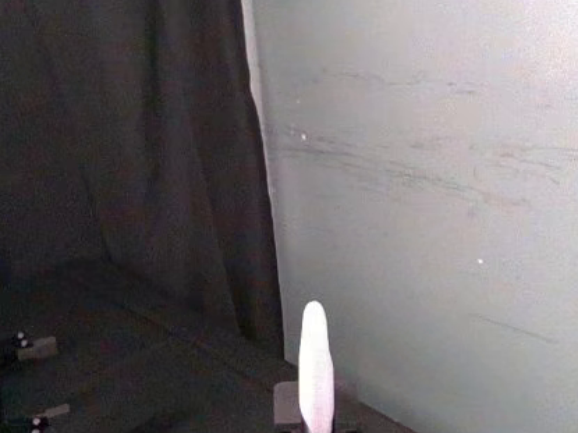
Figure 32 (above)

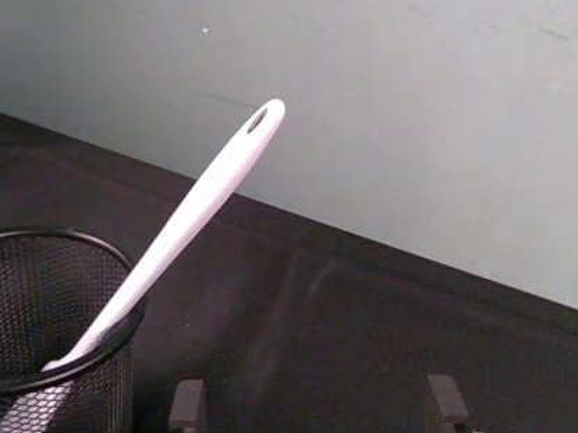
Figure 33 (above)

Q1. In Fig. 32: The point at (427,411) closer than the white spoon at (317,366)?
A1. No

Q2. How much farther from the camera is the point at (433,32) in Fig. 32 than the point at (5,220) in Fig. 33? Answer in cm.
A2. 27 cm

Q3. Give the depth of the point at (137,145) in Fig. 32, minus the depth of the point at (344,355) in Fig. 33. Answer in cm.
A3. 53 cm

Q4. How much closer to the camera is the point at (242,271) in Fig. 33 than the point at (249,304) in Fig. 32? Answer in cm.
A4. 65 cm

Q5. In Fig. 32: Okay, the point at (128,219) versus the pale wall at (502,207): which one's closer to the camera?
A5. The pale wall at (502,207)

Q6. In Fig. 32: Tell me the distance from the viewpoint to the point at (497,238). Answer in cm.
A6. ~73 cm

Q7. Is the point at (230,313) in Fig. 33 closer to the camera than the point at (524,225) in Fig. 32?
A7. Yes

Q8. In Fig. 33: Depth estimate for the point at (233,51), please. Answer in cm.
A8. ~73 cm

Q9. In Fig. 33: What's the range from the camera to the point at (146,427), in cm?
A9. ~30 cm

